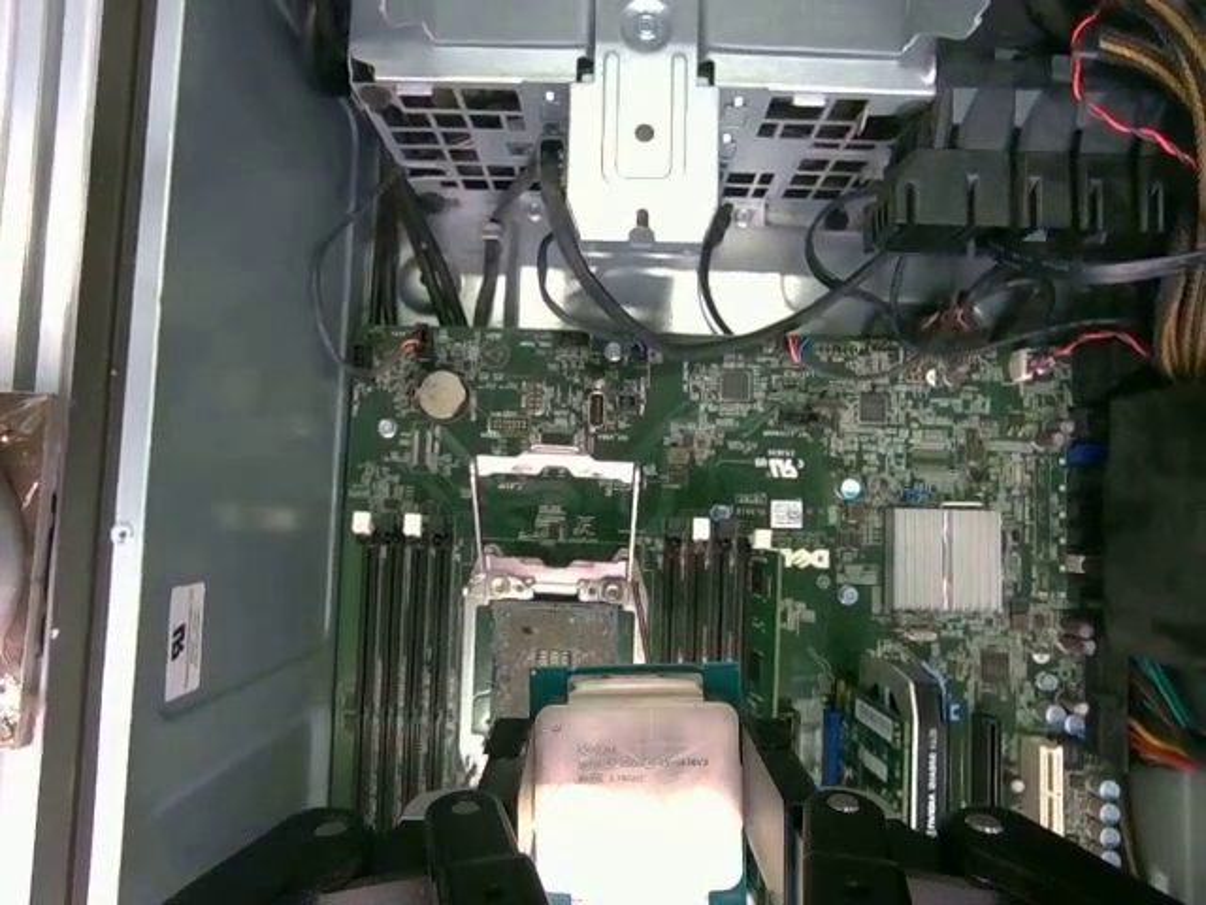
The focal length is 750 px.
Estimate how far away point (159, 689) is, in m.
0.19
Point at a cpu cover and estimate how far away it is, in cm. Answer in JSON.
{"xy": [554, 496], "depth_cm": 31.3}
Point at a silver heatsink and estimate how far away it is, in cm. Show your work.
Location: (941, 560)
Endpoints: (890, 560), (1001, 560)
Span in the image = 1001 - 890 = 111 px
True span ≈ 4.4 cm
Depth = focal length × true span / span in the image = 750 × 4.4 / 111 = 29.7 cm
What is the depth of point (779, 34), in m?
0.24
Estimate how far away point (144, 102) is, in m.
0.17
